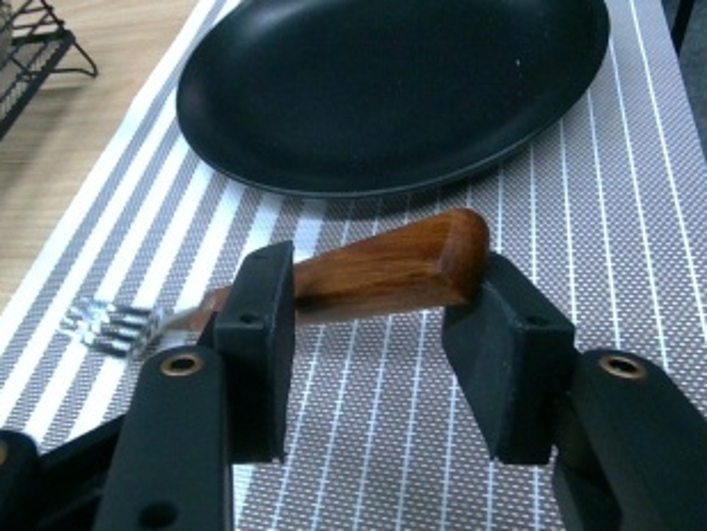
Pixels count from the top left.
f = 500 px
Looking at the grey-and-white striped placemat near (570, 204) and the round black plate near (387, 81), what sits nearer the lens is the grey-and-white striped placemat.
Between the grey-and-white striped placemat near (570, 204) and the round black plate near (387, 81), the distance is 12 cm.
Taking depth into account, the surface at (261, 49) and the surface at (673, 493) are 30 cm apart.
